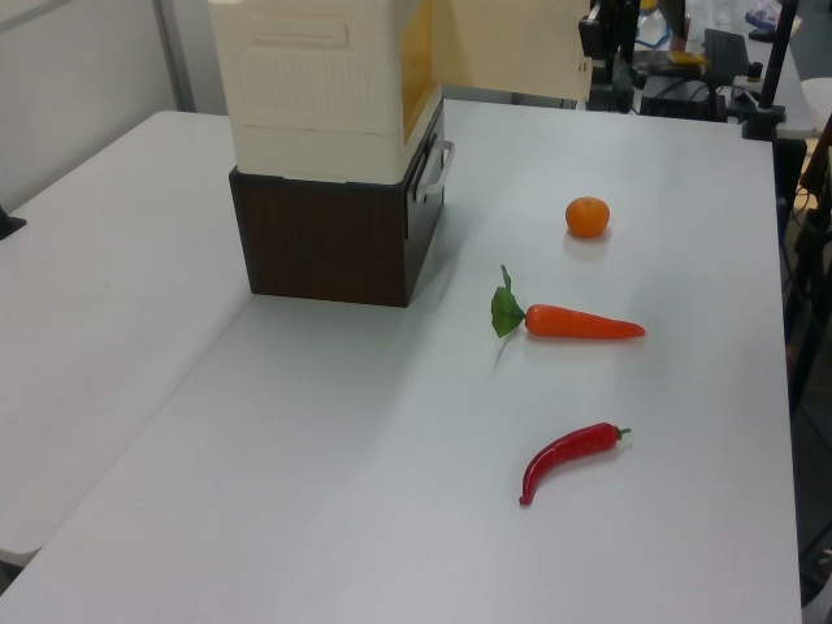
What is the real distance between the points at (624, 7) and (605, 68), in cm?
7.9
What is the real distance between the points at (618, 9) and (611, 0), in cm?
1.4
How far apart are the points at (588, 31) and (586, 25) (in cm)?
0.9
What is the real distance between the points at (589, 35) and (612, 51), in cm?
7.2
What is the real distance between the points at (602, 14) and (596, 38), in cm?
3.0
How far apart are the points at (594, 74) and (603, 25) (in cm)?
7.0
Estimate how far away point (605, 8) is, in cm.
100.8
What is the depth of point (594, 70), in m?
1.075
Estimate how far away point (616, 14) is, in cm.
102.4
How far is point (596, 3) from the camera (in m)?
1.012
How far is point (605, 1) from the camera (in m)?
1.004
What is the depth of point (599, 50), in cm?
103.3
